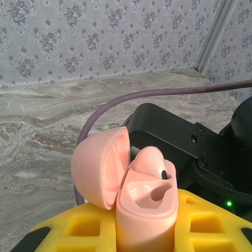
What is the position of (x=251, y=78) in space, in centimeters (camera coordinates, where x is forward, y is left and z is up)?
(71.5, -44.0, 16.7)

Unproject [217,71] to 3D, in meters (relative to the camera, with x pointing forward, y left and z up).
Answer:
(0.826, -0.364, 0.218)

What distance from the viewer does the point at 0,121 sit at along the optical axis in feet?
1.429

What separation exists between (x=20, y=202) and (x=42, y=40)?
36.5 cm

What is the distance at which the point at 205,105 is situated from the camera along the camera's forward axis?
629 mm

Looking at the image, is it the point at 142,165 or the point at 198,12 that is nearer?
the point at 142,165

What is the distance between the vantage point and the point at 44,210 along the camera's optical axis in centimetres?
32.2

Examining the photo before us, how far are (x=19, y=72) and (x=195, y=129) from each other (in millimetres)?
500

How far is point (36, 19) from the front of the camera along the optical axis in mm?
473

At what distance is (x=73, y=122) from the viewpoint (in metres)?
0.469

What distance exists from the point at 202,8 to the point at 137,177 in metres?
0.792

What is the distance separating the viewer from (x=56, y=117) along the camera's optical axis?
18.58 inches

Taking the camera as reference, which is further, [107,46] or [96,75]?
[96,75]

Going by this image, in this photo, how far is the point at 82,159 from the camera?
0.063m

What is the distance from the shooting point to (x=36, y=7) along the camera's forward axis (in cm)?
46.0

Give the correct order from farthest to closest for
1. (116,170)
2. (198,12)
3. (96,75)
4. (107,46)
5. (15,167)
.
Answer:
(198,12), (96,75), (107,46), (15,167), (116,170)

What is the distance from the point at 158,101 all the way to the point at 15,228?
44.0 centimetres
